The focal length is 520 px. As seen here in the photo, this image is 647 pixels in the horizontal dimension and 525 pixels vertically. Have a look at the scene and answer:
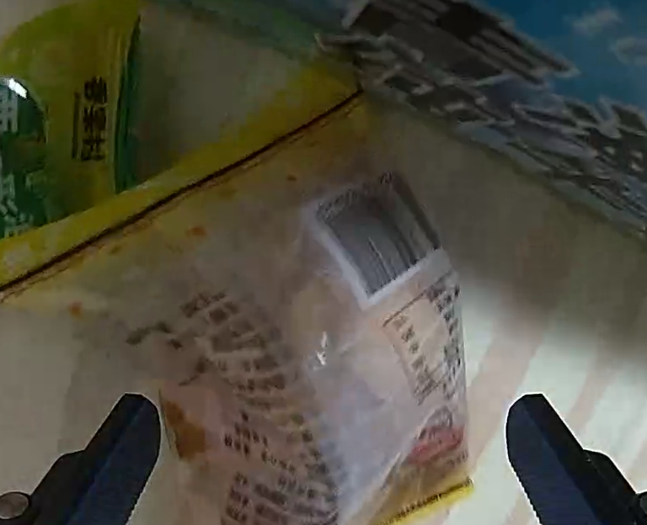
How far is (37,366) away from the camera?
4.98 inches

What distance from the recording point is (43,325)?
0.408 ft

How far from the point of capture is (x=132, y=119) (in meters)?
0.113

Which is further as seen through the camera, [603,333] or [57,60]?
[603,333]

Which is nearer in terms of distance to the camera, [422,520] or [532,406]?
[532,406]

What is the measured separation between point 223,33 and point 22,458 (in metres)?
0.136

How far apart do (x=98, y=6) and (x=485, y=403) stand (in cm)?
14.8

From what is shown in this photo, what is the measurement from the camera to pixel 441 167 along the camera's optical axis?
129 millimetres

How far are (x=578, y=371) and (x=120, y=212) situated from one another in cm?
13.8

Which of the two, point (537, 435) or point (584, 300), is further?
point (584, 300)

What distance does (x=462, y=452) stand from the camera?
0.145 m

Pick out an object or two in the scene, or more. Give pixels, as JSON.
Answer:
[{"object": "yellow-edged clear snack bag", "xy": [318, 358]}]

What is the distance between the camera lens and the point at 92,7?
0.099m

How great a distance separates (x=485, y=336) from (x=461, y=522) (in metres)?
0.068

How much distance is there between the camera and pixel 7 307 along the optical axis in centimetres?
12.2

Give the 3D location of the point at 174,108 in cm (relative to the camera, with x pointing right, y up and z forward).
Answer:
(-3.6, 3.7, 11.8)

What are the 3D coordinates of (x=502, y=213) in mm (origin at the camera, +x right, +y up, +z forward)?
(48, 13, 133)

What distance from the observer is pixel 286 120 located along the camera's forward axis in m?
0.113
